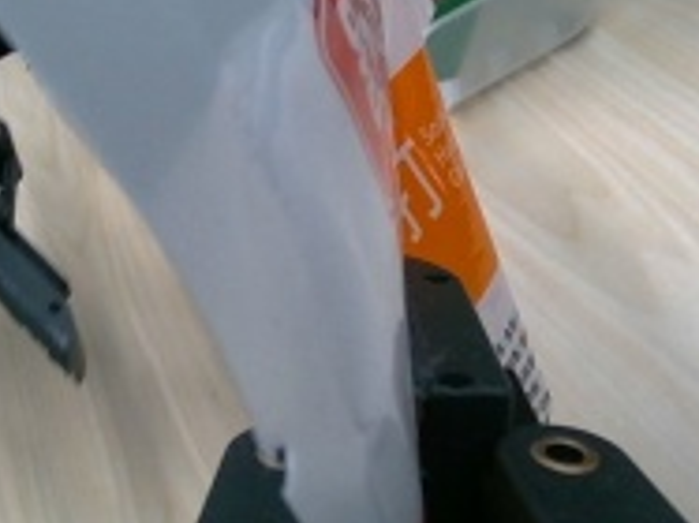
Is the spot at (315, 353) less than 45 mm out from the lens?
No.
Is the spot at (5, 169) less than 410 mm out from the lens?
Yes.
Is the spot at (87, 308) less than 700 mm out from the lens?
Yes.
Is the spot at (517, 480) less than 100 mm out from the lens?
Yes.
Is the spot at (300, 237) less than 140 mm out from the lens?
Yes.
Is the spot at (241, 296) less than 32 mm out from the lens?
No.
